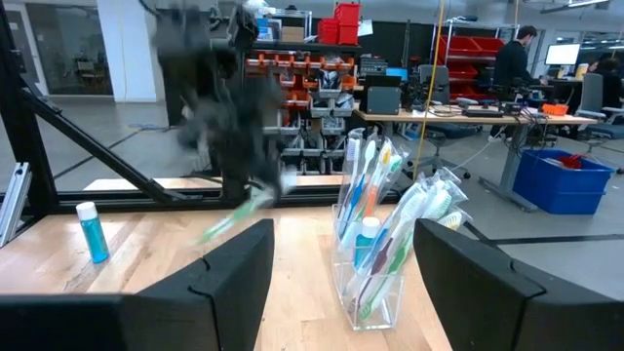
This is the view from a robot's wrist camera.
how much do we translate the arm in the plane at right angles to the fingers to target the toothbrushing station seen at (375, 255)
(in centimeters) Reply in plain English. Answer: Relative to where the gripper currently aims, the toothbrushing station seen at (375, 255) lies 5.8 centimeters right and 14.9 centimeters down.
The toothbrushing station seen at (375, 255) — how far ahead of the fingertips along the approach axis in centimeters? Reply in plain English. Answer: The forward offset of the toothbrushing station seen at (375, 255) from the gripper's fingertips along the tool axis is 20.1 centimeters.
